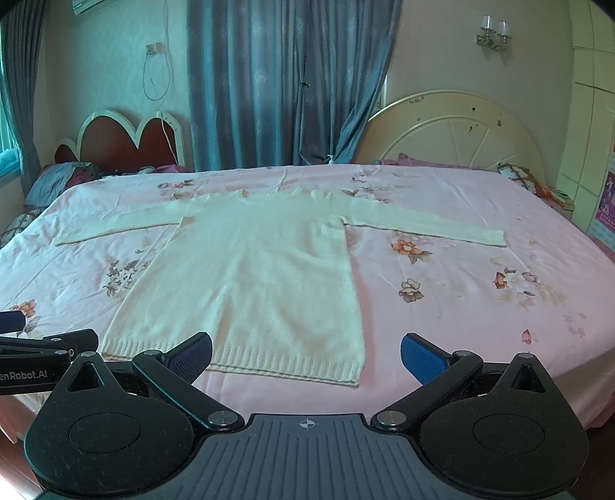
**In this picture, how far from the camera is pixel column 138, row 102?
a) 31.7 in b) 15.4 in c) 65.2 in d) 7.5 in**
c

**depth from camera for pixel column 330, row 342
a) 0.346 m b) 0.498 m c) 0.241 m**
a

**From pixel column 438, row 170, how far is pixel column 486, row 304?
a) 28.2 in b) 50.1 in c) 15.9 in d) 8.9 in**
a

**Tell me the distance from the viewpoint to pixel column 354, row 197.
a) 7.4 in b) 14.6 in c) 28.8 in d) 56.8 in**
c

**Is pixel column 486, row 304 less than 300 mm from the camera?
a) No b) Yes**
a

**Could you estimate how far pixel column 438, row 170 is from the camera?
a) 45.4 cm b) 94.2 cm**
b

